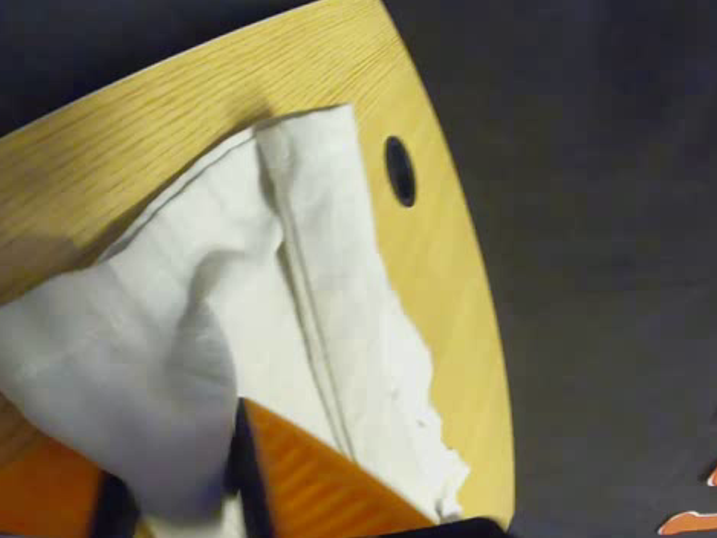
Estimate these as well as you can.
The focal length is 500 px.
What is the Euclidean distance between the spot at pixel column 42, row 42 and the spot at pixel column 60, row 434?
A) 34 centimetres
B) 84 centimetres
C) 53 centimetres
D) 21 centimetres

A

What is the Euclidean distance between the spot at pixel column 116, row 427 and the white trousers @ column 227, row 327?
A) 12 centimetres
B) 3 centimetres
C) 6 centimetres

C

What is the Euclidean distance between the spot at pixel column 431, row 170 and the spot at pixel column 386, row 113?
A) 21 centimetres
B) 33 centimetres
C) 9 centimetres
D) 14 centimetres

C

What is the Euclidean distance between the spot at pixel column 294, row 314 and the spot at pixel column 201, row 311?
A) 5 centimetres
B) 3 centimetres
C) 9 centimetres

A

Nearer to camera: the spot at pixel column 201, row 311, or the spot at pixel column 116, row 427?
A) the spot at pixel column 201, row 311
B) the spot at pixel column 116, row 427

B

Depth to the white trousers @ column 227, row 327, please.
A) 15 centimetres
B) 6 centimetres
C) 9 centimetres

A

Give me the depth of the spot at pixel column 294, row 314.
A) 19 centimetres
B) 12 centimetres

A

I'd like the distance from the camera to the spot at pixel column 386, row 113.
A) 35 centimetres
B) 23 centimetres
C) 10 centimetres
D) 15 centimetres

A

